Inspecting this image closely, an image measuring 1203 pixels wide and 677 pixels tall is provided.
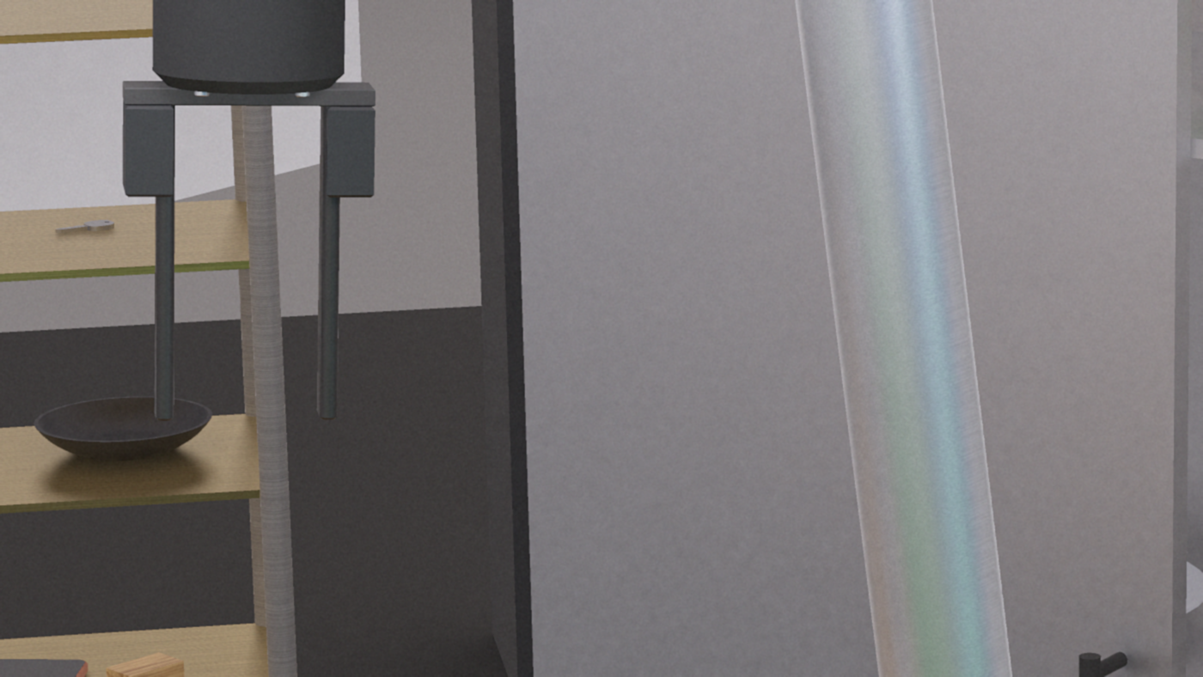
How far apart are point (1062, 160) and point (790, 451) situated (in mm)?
238

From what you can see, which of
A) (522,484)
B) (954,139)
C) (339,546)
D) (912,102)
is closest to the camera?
(912,102)

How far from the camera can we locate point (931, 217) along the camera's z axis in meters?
1.260

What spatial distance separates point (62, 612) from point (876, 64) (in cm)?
329.6

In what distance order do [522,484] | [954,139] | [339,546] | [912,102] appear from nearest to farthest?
1. [912,102]
2. [954,139]
3. [522,484]
4. [339,546]

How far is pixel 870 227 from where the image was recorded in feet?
4.129

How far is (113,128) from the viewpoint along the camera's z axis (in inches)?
255.30

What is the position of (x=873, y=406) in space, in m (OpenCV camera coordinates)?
(0.085, 0.021, 1.271)

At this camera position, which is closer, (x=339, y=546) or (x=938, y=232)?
(x=938, y=232)

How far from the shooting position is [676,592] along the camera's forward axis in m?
2.199

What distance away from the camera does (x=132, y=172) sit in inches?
54.63

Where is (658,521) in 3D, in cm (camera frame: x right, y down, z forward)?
(3.1, 9.9, 219.7)

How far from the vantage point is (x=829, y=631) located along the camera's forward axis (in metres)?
2.141

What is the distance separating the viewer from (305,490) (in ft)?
16.109

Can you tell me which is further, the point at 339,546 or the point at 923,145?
the point at 339,546

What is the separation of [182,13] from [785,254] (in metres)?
0.776

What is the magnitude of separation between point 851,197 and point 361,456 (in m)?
3.817

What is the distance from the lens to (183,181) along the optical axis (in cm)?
662.9

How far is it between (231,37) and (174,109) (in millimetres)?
41

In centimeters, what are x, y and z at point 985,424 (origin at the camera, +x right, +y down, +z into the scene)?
(19.3, 4.4, 205.4)

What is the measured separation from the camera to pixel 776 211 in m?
2.106

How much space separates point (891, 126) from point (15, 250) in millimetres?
1819

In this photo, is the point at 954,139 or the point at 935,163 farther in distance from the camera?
the point at 954,139
